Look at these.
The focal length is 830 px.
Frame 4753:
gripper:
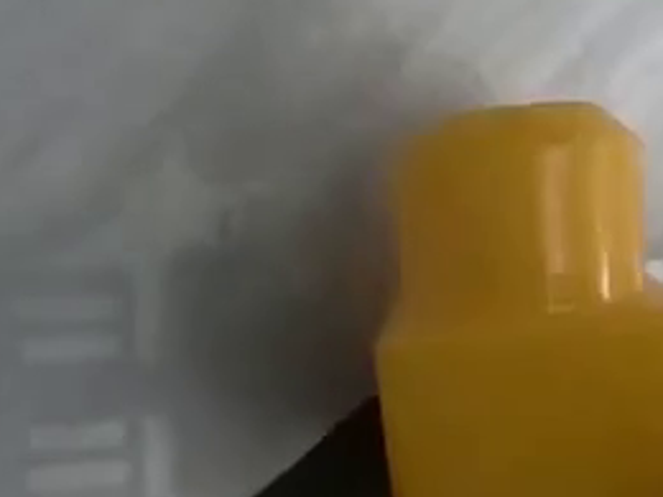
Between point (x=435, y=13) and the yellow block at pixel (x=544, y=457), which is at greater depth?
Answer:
Point (x=435, y=13)
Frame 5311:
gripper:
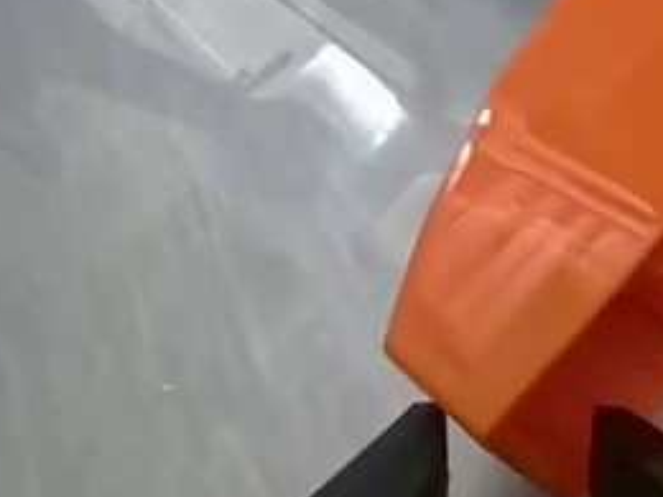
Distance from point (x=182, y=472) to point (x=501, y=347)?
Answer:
8.1 cm
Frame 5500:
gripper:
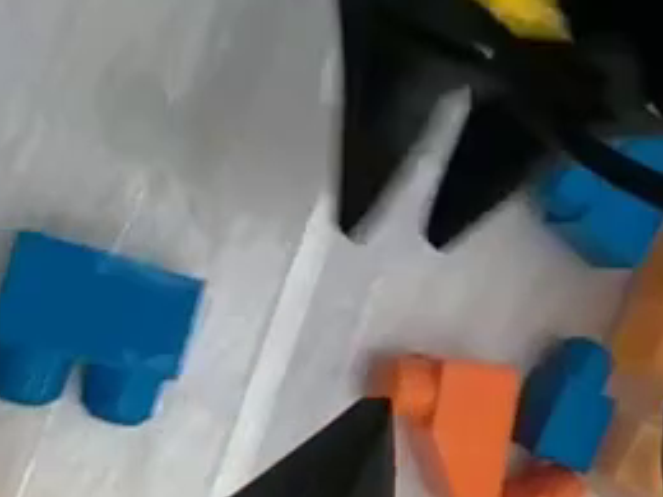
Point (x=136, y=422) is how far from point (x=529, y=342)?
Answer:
18.2 cm
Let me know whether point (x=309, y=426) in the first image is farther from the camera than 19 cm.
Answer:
No
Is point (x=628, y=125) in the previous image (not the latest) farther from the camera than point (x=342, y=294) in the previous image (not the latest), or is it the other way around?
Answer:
Point (x=342, y=294) in the previous image (not the latest)
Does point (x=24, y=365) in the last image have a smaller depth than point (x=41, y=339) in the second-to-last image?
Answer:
No
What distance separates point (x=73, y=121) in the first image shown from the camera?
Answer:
10.3 cm
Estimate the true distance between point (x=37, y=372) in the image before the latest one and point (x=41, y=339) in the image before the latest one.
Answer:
0.8 cm
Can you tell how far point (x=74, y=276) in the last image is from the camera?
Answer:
29.3 cm
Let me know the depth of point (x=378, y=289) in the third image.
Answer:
36.1 cm
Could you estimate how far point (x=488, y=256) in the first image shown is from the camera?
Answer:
8.3 cm
